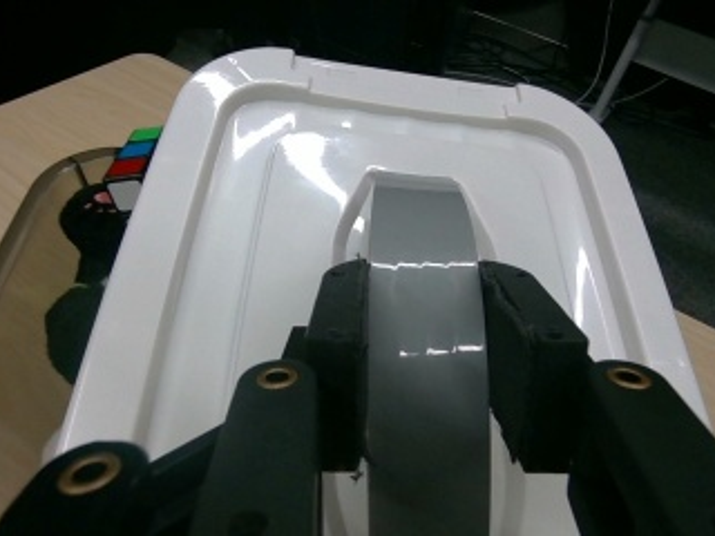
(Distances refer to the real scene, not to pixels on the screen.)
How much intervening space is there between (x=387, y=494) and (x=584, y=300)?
0.10m

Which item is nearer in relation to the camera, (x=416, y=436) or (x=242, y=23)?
(x=416, y=436)

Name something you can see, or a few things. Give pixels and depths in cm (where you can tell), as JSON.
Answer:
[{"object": "cube", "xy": [135, 168]}, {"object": "lid", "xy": [246, 255], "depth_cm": 14.3}]

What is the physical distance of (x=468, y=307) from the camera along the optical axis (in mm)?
90

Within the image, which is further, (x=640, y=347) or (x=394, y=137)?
(x=394, y=137)

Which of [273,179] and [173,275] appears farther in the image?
[273,179]

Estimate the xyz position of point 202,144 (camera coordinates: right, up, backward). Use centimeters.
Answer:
(-5.0, 4.0, -15.9)

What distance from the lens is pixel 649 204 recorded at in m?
1.54

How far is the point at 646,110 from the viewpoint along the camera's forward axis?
1.92 m

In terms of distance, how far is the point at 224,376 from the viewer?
117 millimetres

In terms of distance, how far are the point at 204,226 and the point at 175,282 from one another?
0.091 feet

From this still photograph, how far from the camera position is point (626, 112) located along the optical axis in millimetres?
1917

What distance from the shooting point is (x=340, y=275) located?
0.09m

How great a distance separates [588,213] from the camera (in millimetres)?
168

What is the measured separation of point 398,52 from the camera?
164.8 cm

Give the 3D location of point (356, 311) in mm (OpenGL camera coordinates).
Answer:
(0, -7, -78)

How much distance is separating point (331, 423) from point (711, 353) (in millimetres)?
429

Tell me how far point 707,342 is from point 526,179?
33.1 cm
